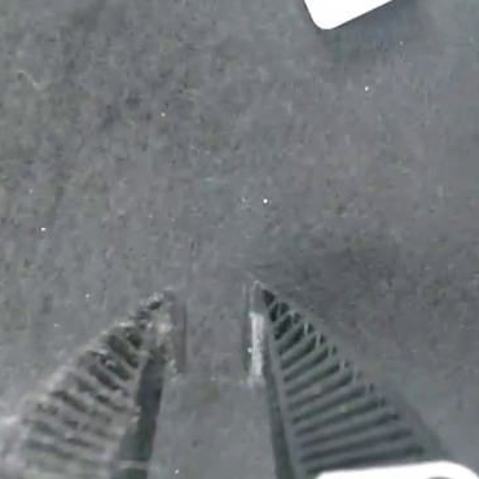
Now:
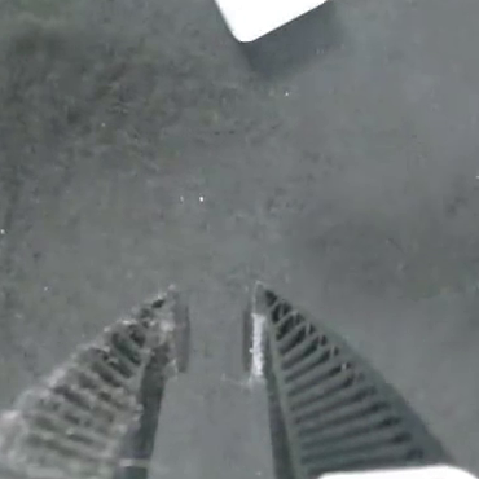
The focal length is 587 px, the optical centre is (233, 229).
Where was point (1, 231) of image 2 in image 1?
[42, 229]
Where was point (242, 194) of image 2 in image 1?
[311, 197]
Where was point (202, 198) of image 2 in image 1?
[266, 200]
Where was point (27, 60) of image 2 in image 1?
[84, 38]
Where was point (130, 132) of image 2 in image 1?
[192, 124]
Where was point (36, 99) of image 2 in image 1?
[91, 82]
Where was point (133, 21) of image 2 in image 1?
[204, 0]
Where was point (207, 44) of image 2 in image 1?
[283, 29]
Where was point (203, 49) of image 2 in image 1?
[278, 35]
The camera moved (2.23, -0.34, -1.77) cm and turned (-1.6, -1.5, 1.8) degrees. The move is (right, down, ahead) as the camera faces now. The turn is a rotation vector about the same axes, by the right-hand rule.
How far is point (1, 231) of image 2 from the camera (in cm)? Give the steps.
Match in image 1: (42, 229)
Lens distortion: small
Without the rotation = (42, 229) rotated by (1.6, 1.5, -1.8) degrees = (59, 218)
Parallax in x = 59 - 1 = 58 px
Pixels from centre = 59 - 233 = -174 px
Depth = (focal length × move right - pixels from centre × move ahead) / parallax = (587 × 2.23 - (-174) × (-1.77)) / 58 = (1309.01 - 307.98) / 58 = 1001.03 / 58 = 17.3 cm
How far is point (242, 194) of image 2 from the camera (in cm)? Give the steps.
Match in image 1: (311, 197)
Lens distortion: small
Without the rotation = (311, 197) rotated by (1.6, 1.5, -1.8) degrees = (326, 178)
Parallax in x = 326 - 242 = 84 px
Pixels from centre = 326 - 233 = 93 px
Depth = (focal length × move right - pixels from centre × move ahead) / parallax = (587 × 2.23 - 93 × (-1.77)) / 84 = (1309.01 - (-164.61)) / 84 = 1473.62 / 84 = 17.5 cm
